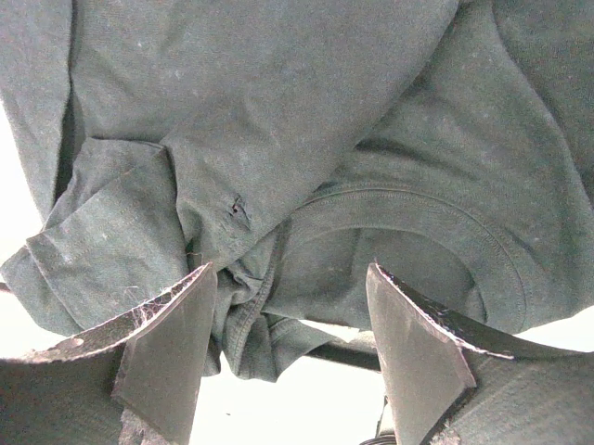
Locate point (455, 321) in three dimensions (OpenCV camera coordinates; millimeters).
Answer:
(39, 24, 87)

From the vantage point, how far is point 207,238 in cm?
19.6

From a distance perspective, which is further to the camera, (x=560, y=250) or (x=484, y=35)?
(x=560, y=250)

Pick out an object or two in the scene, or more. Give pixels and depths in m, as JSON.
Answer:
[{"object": "ribbed collar", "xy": [408, 213], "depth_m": 0.207}]

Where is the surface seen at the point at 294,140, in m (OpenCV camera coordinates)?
(0.000, -0.039, 0.171)

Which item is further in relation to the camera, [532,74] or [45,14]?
[45,14]

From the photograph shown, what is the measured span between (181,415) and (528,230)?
0.631 feet

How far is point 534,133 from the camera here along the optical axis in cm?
18.3

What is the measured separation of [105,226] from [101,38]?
0.378 feet

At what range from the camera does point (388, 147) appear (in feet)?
0.653

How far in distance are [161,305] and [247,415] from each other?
0.206m

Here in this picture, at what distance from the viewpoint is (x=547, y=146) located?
18.3 cm

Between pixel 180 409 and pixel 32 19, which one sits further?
pixel 32 19

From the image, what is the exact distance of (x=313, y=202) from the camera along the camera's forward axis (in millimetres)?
216

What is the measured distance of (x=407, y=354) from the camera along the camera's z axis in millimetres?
94

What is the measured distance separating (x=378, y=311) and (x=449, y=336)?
0.052 m

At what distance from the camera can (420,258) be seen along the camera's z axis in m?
0.213

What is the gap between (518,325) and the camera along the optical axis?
0.695 ft
